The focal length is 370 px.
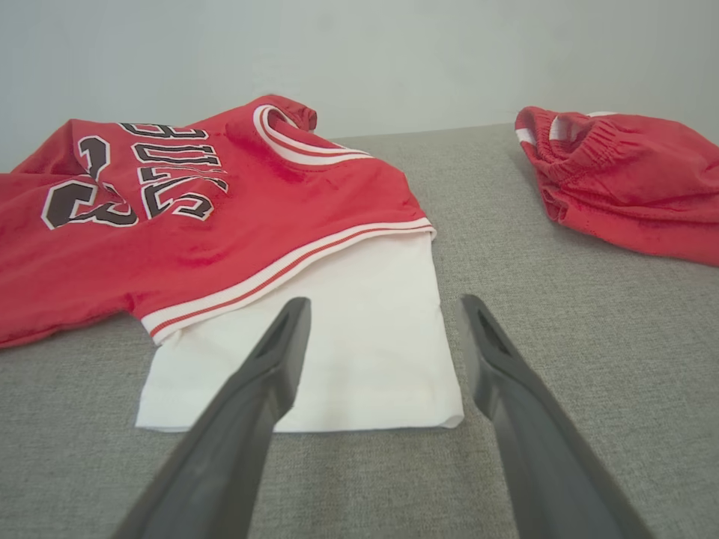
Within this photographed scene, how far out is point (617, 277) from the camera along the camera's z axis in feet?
0.59

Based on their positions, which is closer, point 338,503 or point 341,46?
point 338,503

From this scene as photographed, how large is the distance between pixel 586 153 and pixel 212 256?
21.9cm

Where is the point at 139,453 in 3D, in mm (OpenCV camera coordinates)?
(-87, 72, 146)

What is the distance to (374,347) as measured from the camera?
0.548 ft

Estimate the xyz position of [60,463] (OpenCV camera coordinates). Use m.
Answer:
(-0.119, 0.077, 0.147)

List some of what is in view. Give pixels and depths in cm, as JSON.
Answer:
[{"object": "white sleeve", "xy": [337, 337], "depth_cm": 17.4}]

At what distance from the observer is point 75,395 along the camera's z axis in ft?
0.55

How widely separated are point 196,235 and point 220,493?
19.9 cm

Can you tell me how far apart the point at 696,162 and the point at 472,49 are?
0.39 m

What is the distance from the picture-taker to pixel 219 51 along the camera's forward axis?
1.684 ft

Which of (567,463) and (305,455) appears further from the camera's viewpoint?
(305,455)

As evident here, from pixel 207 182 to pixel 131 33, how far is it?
1.284 ft

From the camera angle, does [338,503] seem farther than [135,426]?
No

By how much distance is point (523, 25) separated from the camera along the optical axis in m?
0.47

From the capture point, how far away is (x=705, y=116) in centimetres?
50.6

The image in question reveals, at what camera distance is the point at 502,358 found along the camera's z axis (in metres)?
0.08

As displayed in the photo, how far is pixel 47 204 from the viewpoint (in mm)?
279
